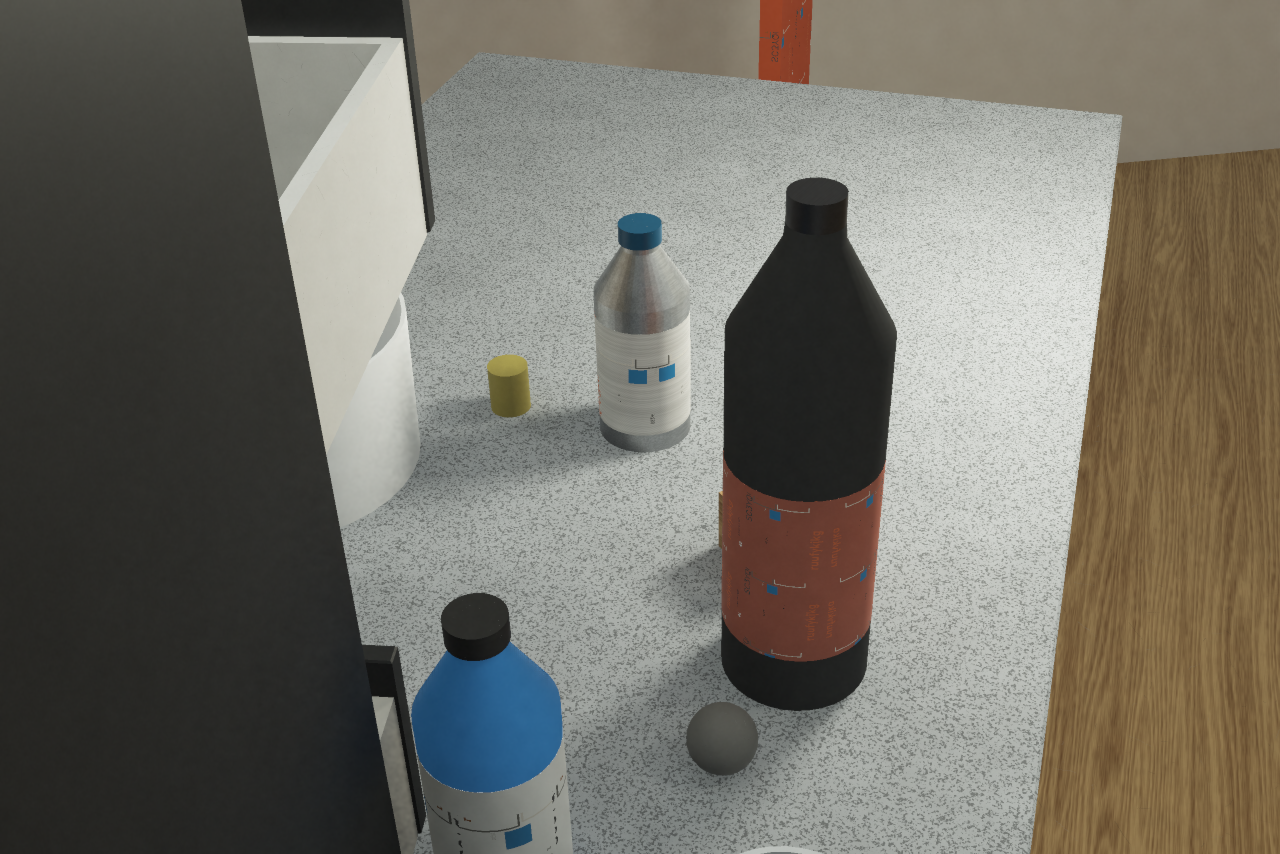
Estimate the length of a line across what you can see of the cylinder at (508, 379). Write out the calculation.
Real span: about 4.6 cm
Opposite edges: (506, 355), (511, 416)
Apparent span = sqrt((511 - 506)^2 + (416 - 355)^2) = 61 px
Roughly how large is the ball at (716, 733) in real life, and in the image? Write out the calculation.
Real span: about 3.8 cm
Opposite edges: (696, 713), (747, 764)
Apparent span = sqrt((747 - 696)^2 + (764 - 713)^2) = 72 px
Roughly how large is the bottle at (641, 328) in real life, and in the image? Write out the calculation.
Real span: about 17.5 cm
Opposite edges: (640, 213), (643, 451)
Apparent span = sqrt((643 - 640)^2 + (451 - 213)^2) = 238 px
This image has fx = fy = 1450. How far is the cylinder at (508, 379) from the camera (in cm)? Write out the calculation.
Depth = focal length * real span / apparent span = 1450 * 4.6 / 61 = 109.3 cm
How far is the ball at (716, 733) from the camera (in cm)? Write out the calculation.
Depth = focal length * real span / apparent span = 1450 * 3.8 / 72 = 76.5 cm
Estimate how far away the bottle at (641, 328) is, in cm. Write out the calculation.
Depth = focal length * real span / apparent span = 1450 * 17.5 / 238 = 106.6 cm
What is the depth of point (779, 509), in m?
0.759
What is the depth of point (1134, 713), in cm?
197.3
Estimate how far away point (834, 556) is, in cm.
77.7
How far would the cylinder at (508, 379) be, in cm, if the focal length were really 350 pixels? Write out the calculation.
Depth = focal length * real span / apparent span = 350 * 4.6 / 61 = 26.4 cm
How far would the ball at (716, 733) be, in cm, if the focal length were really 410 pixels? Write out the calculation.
Depth = focal length * real span / apparent span = 410 * 3.8 / 72 = 21.6 cm
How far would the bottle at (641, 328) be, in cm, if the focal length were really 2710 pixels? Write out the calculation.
Depth = focal length * real span / apparent span = 2710 * 17.5 / 238 = 199.3 cm
